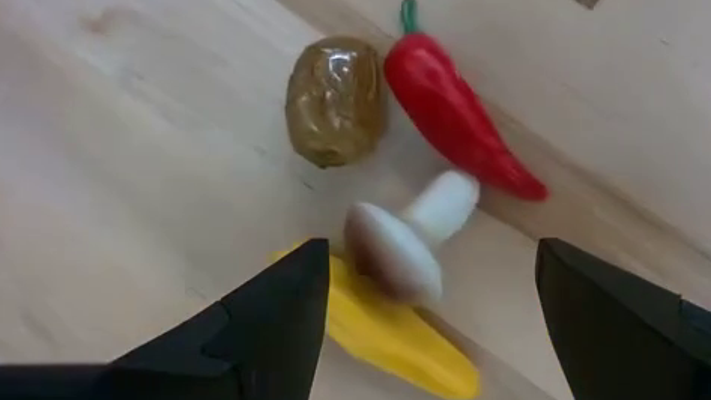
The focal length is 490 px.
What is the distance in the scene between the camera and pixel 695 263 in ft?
0.400

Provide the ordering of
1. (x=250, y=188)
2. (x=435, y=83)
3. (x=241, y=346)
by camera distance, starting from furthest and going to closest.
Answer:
(x=250, y=188) → (x=435, y=83) → (x=241, y=346)

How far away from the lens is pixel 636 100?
11.9 centimetres

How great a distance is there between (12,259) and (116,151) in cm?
4.9

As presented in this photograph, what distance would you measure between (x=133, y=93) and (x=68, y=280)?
0.061 m

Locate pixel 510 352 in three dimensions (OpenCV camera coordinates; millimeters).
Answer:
(43, 43, 135)

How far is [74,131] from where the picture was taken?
0.149m

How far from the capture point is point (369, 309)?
4.94 inches

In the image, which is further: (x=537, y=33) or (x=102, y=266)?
(x=102, y=266)

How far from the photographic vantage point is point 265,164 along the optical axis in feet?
0.459

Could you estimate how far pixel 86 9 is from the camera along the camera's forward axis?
143 mm

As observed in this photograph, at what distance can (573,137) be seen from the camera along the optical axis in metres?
0.123

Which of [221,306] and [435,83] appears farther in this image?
[435,83]

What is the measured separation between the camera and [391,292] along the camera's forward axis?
0.121 m

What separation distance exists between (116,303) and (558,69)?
14.4 centimetres

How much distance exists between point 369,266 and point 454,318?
0.034 meters

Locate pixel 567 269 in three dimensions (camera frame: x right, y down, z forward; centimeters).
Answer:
(4.1, 1.3, 9.1)
